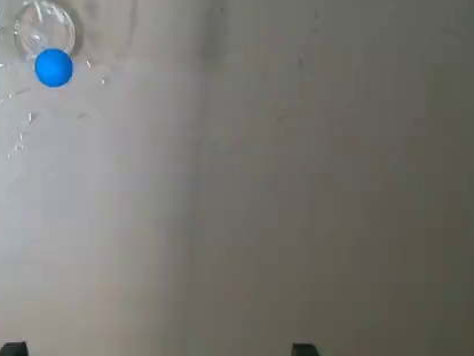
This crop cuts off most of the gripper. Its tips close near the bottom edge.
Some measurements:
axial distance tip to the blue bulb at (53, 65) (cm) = 25.2
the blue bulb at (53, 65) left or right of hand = left
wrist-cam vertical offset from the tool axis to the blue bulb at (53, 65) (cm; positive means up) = 13.9
